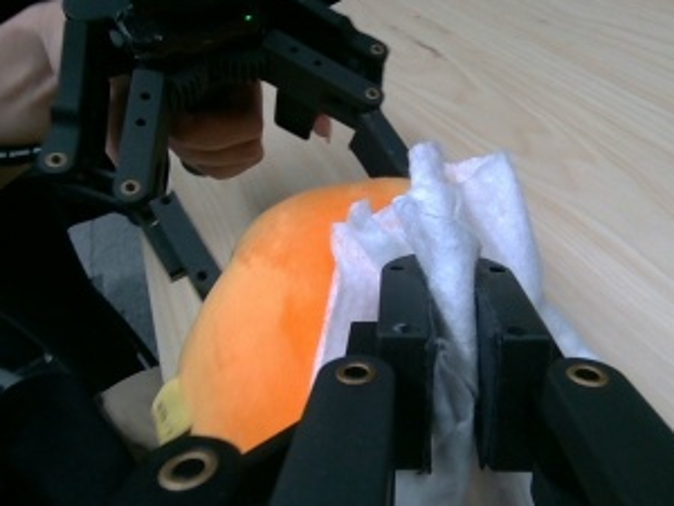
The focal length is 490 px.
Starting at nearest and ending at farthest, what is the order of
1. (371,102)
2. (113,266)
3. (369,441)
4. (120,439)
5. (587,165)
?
1. (369,441)
2. (371,102)
3. (587,165)
4. (120,439)
5. (113,266)

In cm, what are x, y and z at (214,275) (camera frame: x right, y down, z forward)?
(-3.7, 0.7, 15.3)

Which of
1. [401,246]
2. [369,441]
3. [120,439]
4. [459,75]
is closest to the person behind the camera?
[369,441]

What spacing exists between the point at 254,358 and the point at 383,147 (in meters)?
0.104

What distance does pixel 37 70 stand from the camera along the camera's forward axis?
0.882ft

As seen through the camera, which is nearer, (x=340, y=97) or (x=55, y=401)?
(x=340, y=97)

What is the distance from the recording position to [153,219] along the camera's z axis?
0.162m

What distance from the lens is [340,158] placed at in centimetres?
34.0

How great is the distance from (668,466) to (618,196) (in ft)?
0.727

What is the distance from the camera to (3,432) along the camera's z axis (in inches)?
13.41

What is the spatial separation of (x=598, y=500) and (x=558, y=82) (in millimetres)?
323

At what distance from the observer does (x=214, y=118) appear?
21.6 cm

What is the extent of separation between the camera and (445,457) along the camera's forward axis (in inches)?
3.16

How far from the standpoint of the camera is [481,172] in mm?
138

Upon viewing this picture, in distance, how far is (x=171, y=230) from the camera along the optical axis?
15.7 centimetres

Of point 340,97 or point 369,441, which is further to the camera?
point 340,97

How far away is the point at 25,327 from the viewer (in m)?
0.468

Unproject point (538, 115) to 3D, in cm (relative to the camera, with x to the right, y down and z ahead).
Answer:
(12.7, -8.7, 29.6)

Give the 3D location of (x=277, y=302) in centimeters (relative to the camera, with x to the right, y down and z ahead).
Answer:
(-1.3, 1.1, 11.5)

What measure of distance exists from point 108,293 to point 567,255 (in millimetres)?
1476

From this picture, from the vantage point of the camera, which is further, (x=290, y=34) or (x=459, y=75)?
(x=459, y=75)

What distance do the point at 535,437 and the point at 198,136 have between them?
18.7 centimetres

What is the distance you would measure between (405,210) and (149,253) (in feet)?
0.869
